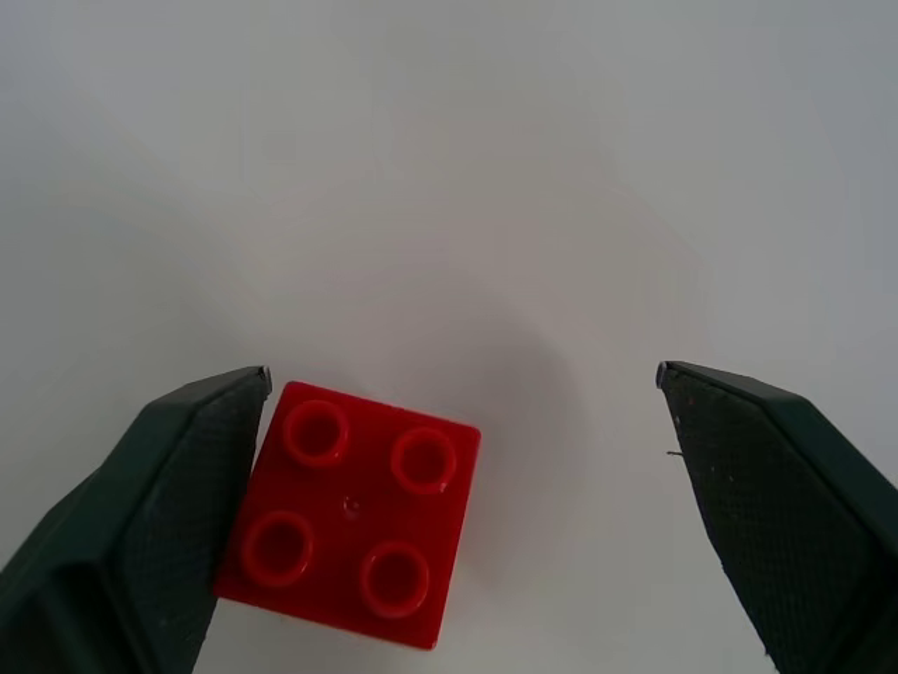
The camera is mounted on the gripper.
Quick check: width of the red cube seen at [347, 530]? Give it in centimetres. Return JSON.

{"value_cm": 3.3}

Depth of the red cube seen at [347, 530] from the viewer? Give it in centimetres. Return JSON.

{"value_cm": 8.3}

